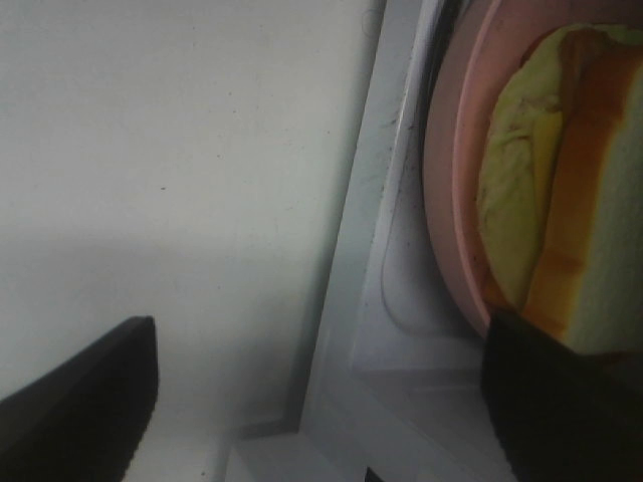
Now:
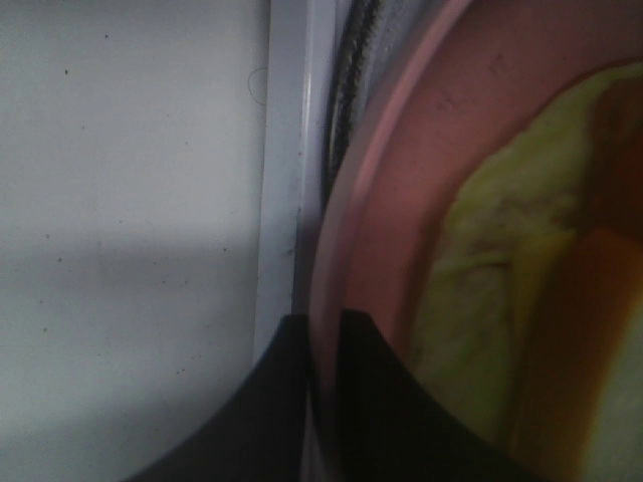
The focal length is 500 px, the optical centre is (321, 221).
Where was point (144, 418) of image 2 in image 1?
[263, 233]
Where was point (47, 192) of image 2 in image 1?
[233, 65]
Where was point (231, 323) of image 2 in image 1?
[324, 185]
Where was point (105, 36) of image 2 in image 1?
out of view
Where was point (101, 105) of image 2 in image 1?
[272, 14]
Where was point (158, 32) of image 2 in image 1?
out of view
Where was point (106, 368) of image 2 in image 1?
[248, 192]
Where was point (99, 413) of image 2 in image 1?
[239, 221]
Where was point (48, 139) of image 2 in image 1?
[239, 29]
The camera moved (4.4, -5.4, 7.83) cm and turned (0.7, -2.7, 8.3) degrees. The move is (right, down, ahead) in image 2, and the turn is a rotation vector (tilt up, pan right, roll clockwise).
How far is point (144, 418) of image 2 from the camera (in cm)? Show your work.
Match in image 1: (263, 233)
Lens distortion: small
With the camera's turn undone = (263, 233) rotated by (-0.7, 2.7, -8.3) degrees = (289, 246)
Shift in y = 246 - 418 = -172 px
Pixels from centre = 246 - 221 = 25 px
Depth = (focal length * move down - pixels from centre * move ahead) / shift = (500 * (-5.4) - 25 * 7.83) / (-172) = (-2700 - 195.75) / (-172) = -2895.75 / (-172) = 16.8 cm
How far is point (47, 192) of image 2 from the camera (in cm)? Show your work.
Match in image 1: (233, 65)
Lens distortion: small
With the camera's turn undone = (233, 65) rotated by (-0.7, 2.7, -8.3) degrees = (236, 85)
Shift in x = 236 - 47 = 189 px
Pixels from centre = 236 - 321 = -85 px
Depth = (focal length * move right - pixels from centre * move ahead) / shift = (500 * 4.4 - (-85) * 7.83) / 189 = (2200 - (-665.55)) / 189 = 2865.55 / 189 = 15.2 cm
